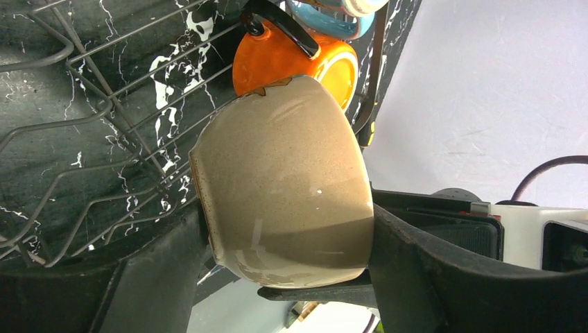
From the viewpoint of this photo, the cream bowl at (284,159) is 11 centimeters away.
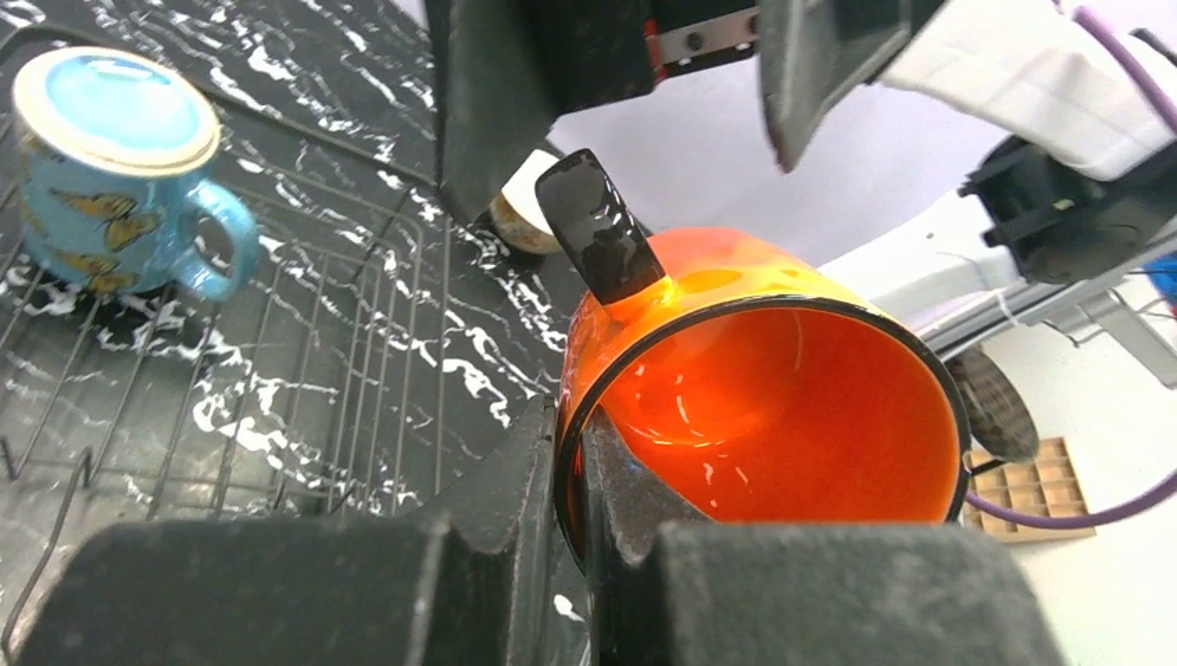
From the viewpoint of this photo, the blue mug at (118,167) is 28 centimeters away.
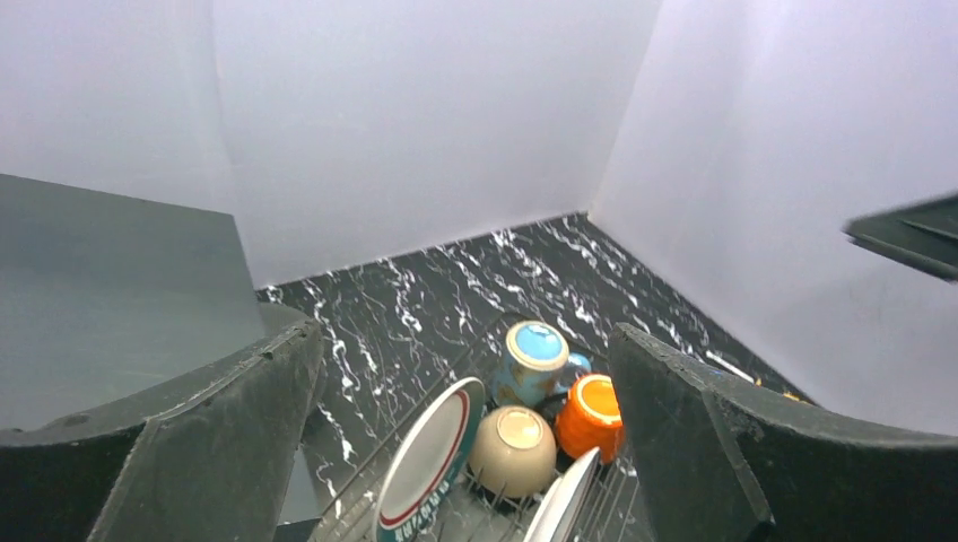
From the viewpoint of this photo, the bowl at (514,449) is 58 centimeters away.
